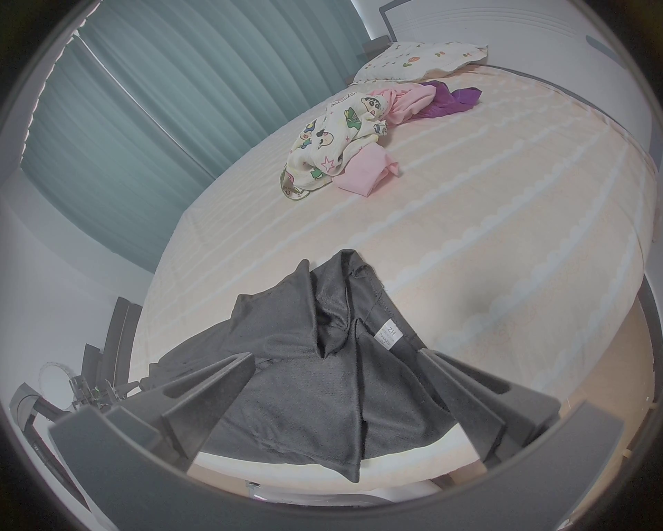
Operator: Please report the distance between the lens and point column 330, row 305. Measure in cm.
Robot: 18.6 cm
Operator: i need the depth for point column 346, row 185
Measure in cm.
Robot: 27.6 cm
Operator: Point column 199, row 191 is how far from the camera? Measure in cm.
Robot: 130.9 cm
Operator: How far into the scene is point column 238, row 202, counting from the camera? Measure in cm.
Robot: 51.7 cm
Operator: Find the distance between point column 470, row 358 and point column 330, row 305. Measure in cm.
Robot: 14.0 cm
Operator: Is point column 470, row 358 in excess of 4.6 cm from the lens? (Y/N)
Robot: Y
